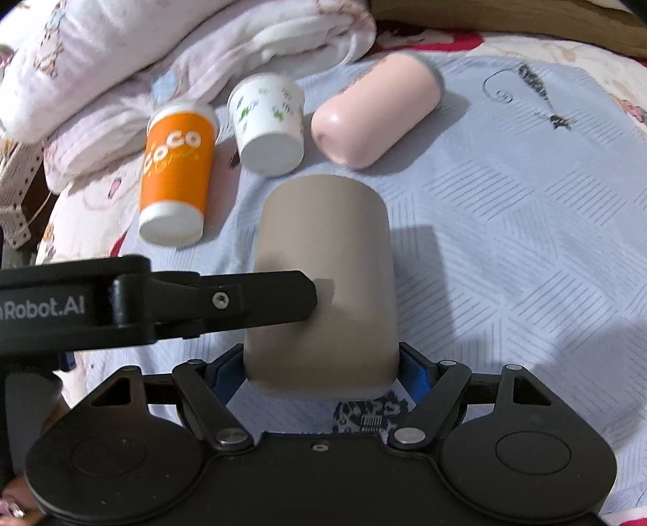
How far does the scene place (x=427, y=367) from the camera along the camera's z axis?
0.100 m

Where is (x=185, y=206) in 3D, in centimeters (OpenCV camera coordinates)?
(-10.9, -6.1, 22.4)

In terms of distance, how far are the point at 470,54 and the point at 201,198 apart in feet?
1.211

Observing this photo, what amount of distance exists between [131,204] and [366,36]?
1.246ft

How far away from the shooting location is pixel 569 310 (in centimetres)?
14.2

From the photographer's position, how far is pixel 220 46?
0.259 m

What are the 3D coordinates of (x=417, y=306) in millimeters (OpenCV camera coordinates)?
(61, 16, 179)

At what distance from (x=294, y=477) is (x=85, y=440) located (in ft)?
0.154

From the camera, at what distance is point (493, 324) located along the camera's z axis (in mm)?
159

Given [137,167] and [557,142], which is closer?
[557,142]

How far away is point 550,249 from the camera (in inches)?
6.27

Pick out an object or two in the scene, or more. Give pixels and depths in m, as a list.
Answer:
- cup (323,283): 0.110 m

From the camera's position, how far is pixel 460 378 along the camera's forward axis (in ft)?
0.265

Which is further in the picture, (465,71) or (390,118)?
(465,71)

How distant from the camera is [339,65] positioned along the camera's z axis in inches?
11.39

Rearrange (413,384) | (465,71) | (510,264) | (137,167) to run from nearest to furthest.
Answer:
(413,384) < (510,264) < (465,71) < (137,167)

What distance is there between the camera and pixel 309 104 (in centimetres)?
27.4

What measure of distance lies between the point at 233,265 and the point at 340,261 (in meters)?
0.135
